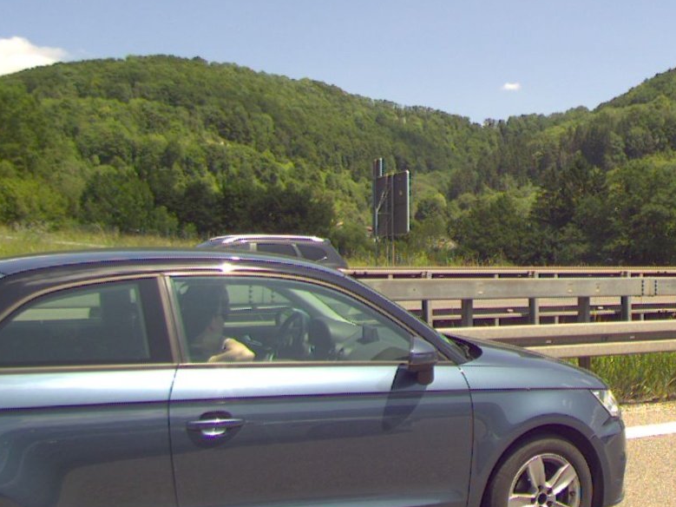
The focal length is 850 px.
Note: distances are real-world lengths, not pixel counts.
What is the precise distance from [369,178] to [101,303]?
2694 centimetres

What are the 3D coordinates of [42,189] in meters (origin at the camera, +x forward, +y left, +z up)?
(66.26, 21.01, 4.48)

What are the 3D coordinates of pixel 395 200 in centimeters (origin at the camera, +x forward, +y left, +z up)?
(2877, -200, 170)

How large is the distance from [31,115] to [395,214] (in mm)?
46963

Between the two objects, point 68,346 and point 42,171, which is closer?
point 68,346

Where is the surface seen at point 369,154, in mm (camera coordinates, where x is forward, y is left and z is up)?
(31039, -1234, 3472)

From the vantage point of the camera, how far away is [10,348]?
326cm

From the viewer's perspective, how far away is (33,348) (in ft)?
11.4

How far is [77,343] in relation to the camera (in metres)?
4.05

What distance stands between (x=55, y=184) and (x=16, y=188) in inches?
260

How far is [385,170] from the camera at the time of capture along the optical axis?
1160 inches

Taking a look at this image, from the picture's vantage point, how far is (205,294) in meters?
3.50

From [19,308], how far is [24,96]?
70.9m

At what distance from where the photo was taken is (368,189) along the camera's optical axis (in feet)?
102

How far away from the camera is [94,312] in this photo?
14.3 feet

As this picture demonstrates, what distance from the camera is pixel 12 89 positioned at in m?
68.7

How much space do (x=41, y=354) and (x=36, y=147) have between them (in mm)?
69262

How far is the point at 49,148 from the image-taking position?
225 feet

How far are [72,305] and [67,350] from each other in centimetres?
93
